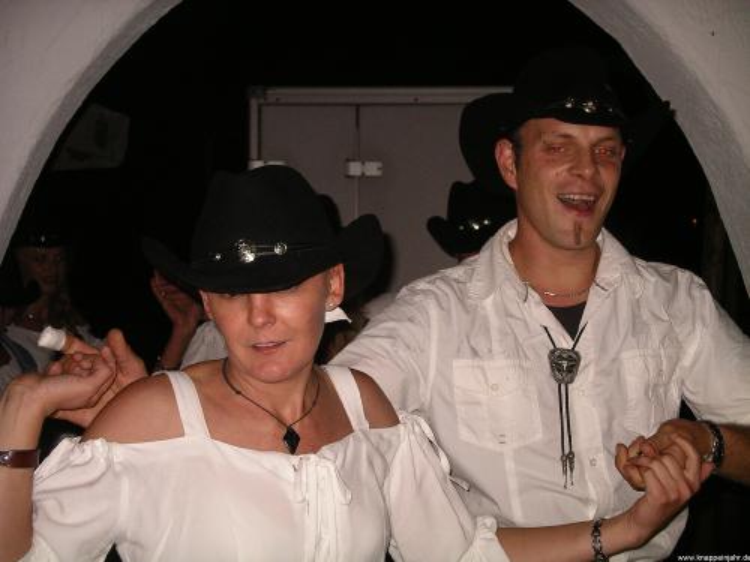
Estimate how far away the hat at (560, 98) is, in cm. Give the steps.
Edge pixels: (459, 147), (670, 105)
True size: about 30.2 cm
Size in the image = sqrt((670 - 459)^2 + (147 - 105)^2) = 215 px
Focal length: about 1560 px
Distance from the camera = focal length * true size / size in the image = 1560 * 30.2 / 215 = 219.1 cm
